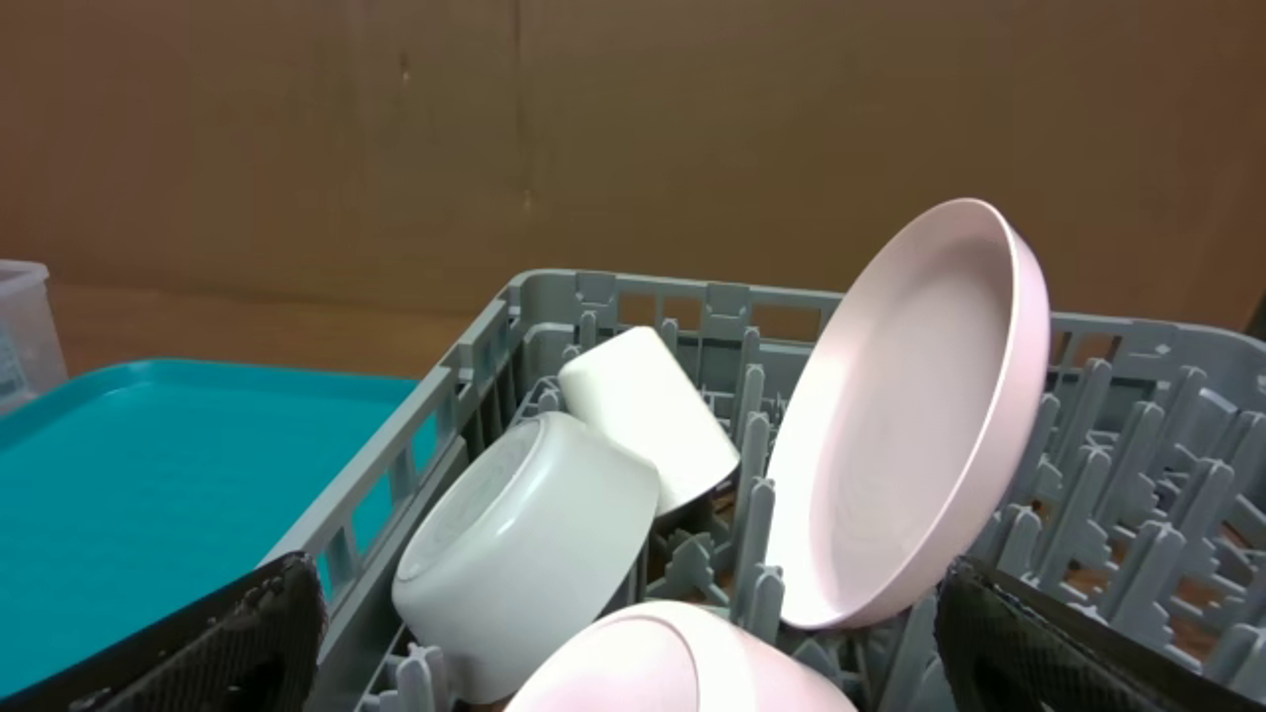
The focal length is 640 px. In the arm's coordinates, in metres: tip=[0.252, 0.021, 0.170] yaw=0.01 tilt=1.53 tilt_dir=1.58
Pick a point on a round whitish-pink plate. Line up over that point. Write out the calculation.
Round whitish-pink plate: pixel (906, 424)
Spot straight below the gripper: below the image
Error right in the image: about 0.125 m
Error up in the image: about 0.167 m
Image right, in the arm's axes = (cos(yaw), sin(yaw)) = (cos(0.01), sin(0.01)) = (1.000, 0.010)
Image up, in the arm's axes = (-sin(yaw), cos(yaw)) = (-0.010, 1.000)
Move = error right * image right + error up * image up = 0.125 * (1.000, 0.010) + 0.167 * (-0.010, 1.000) = (0.123, 0.168) m
New position = tip + move = (0.252, 0.021) + (0.123, 0.168) = (0.375, 0.189) m
Distance to move = sqrt(0.123^2 + 0.168^2) = 0.208 m
Lined up before the move (within 0.02 m)? 0.208 >= 0.02, so no
